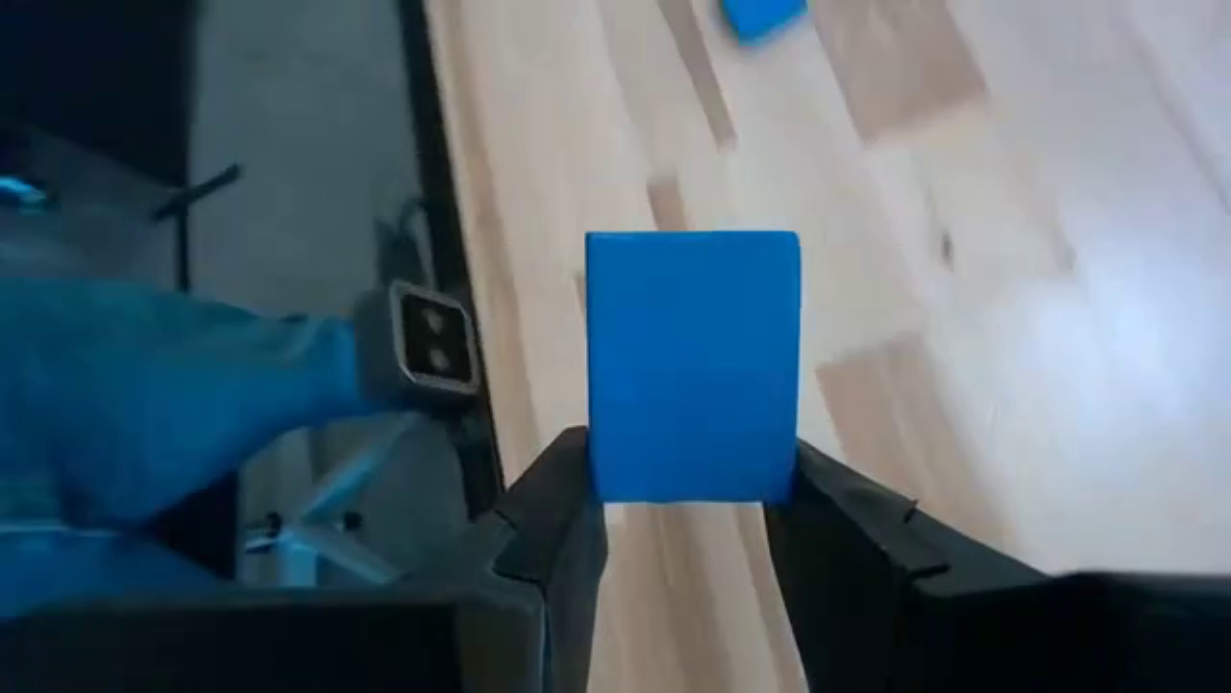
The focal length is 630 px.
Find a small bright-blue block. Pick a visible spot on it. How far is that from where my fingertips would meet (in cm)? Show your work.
Where the fingertips would meet: at (683, 457), depth ≈ 10.9 cm
Small bright-blue block: at (689, 291), depth ≈ 8.6 cm
Forward = object depth − fingertip depth = 8.6 − 10.9 = -2.3 cm
Right of the fingertips ≈ -0.1 cm
Down from the fingertips ≈ -2.7 cm
Distance = √(forward² + right² + down²) = √((-2.3)² + (-0.1)² + (-2.7)²) = 3.5 cm
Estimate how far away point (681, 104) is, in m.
0.276
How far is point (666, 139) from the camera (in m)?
0.276
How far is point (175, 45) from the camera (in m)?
2.000
